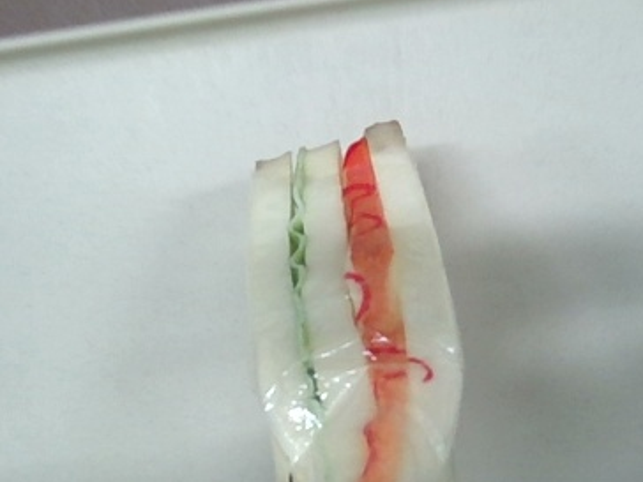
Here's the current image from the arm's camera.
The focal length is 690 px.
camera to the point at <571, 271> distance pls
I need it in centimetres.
25.1
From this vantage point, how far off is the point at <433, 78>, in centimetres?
24.7
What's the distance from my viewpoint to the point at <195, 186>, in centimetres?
26.0
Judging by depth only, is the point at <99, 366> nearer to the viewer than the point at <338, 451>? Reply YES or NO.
NO
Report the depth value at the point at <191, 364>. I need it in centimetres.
26.9
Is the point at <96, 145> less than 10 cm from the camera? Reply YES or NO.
NO
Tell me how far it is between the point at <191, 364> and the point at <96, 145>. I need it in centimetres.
8.7
